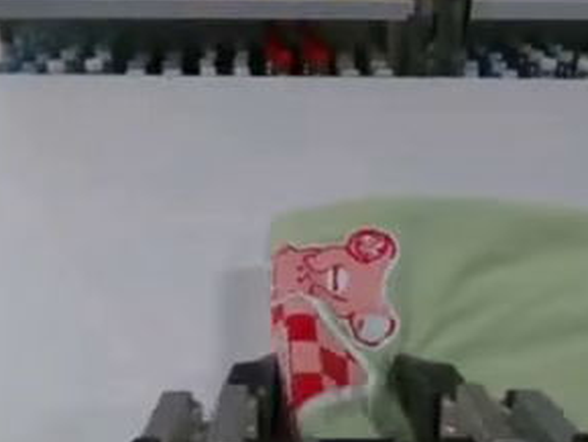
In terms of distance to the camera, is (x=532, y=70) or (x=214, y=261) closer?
(x=214, y=261)

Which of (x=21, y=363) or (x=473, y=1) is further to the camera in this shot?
(x=473, y=1)

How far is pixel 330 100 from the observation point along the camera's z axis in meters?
0.514

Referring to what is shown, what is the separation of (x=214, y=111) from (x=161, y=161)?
0.295 feet

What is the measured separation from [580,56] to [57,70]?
1.164 meters

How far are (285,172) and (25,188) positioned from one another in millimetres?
150

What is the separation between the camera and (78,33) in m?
1.539

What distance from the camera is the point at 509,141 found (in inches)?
18.19

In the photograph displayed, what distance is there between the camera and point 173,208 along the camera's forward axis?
36.3 centimetres

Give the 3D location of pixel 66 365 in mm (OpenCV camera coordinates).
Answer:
(-87, 55, 257)

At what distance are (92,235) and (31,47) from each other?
1.335m

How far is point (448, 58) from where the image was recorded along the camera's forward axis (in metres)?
1.282

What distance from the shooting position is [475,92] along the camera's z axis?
0.544 metres

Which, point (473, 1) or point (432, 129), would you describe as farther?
point (473, 1)

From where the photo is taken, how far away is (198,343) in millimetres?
270

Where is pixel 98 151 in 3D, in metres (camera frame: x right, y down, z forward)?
(-0.123, -0.044, 0.423)

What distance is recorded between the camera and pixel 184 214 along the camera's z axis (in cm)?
35.9

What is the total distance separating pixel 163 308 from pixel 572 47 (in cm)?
155.6

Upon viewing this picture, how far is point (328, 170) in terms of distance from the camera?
41.4cm

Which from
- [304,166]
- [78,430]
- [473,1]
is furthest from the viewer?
[473,1]

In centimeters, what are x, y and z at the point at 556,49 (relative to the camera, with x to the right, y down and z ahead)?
(60.1, -39.0, 150.2)

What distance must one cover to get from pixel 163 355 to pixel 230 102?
0.900 feet

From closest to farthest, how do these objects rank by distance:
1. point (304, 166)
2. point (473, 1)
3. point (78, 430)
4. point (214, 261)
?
1. point (78, 430)
2. point (214, 261)
3. point (304, 166)
4. point (473, 1)
